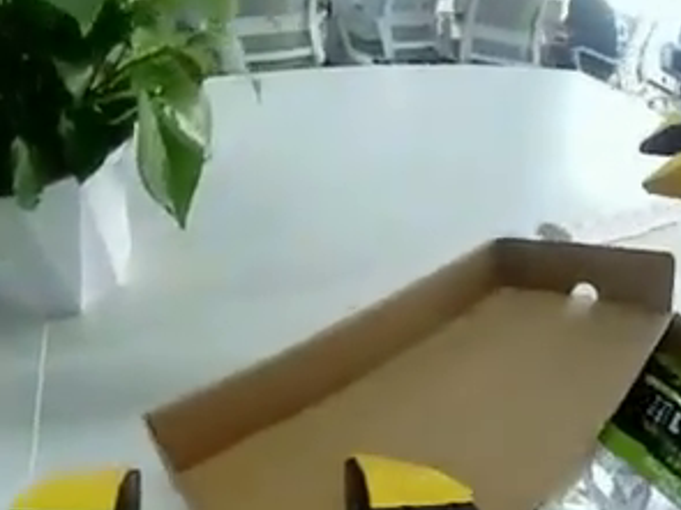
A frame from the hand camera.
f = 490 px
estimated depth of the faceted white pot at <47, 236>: 292mm
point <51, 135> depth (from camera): 245mm
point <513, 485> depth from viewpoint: 189mm
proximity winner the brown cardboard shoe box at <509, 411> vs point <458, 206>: the brown cardboard shoe box at <509, 411>
